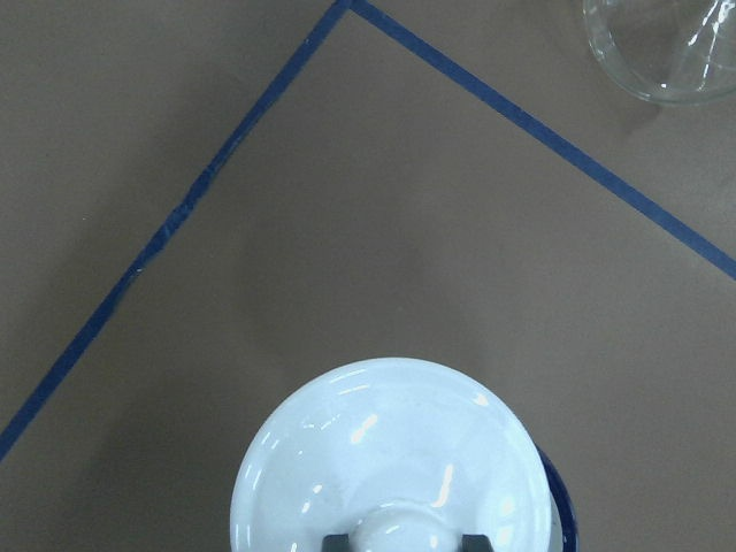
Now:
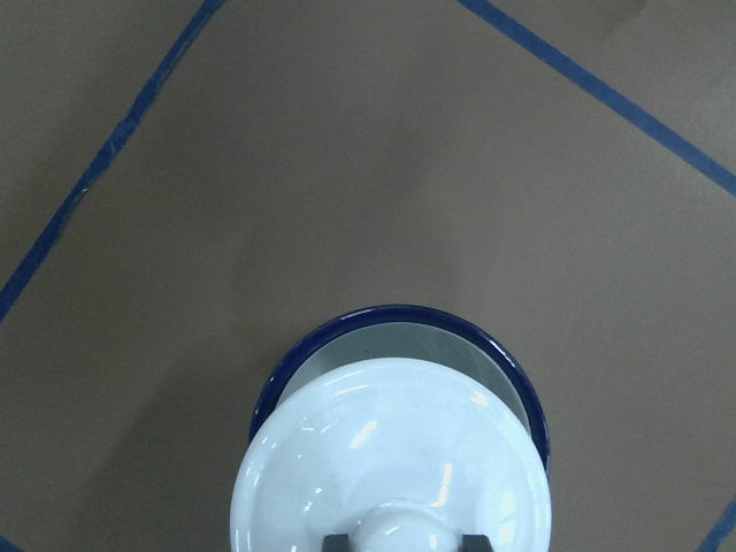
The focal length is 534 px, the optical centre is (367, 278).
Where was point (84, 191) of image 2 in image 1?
[139, 271]
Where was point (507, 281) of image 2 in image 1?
[532, 363]
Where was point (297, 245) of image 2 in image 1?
[335, 325]
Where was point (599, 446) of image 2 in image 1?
[620, 525]
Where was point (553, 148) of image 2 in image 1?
[576, 240]
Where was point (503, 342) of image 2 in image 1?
[528, 422]
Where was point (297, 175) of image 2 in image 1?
[337, 260]
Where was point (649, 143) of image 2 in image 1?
[665, 237]
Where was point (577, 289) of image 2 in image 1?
[599, 372]
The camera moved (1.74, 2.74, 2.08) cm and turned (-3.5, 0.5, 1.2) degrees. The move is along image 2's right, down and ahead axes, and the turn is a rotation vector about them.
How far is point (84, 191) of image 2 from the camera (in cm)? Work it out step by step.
In image 1: (139, 271)
Lens distortion: small
Without the rotation = (139, 271) rotated by (3.5, -0.5, -1.2) degrees = (132, 243)
Disparity in y = 243 - 191 = 52 px
Pixels from centre = 243 - 278 = -35 px
Depth = (focal length * move down - pixels from centre * move ahead) / disparity = (534 * 2.74 - (-35) * 2.08) / 52 = (1463.16 - (-72.8)) / 52 = 1535.96 / 52 = 29.5 cm
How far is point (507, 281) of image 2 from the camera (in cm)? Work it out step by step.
In image 1: (532, 363)
Lens distortion: small
Without the rotation = (532, 363) rotated by (3.5, -0.5, -1.2) degrees = (527, 326)
Disparity in y = 326 - 281 = 45 px
Pixels from centre = 326 - 278 = 48 px
Depth = (focal length * move down - pixels from centre * move ahead) / disparity = (534 * 2.74 - 48 * 2.08) / 45 = (1463.16 - 99.84) / 45 = 1363.32 / 45 = 30.3 cm
